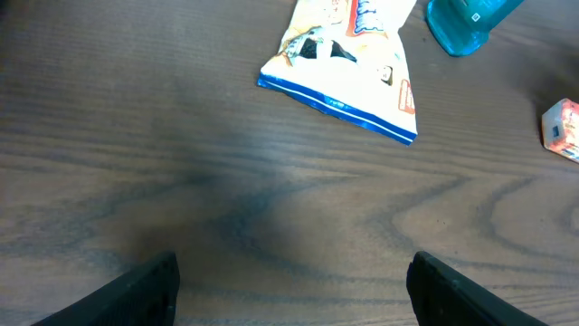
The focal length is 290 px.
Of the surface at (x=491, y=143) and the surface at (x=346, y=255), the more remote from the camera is the surface at (x=491, y=143).
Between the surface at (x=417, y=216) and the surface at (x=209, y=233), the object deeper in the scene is the surface at (x=417, y=216).
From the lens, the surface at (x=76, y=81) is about 19.3 centimetres away.
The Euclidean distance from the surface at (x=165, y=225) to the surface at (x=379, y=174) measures 15.9 centimetres.
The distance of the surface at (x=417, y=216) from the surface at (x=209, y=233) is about 15.6 centimetres.
